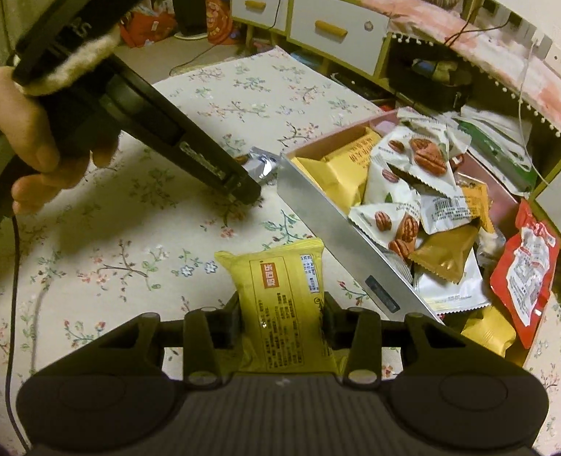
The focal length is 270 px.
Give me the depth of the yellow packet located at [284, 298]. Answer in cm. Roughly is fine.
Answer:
12 centimeters, roughly.
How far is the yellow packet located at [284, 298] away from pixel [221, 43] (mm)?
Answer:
Roughly 1480 millimeters in a straight line.
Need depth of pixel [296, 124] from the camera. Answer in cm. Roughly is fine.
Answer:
Approximately 29 centimeters.
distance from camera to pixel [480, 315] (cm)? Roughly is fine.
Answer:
Close to 15 centimeters.
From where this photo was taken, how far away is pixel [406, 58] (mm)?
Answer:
Pixel [406, 58] sits about 544 millimeters away.
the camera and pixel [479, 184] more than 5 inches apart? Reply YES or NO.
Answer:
YES
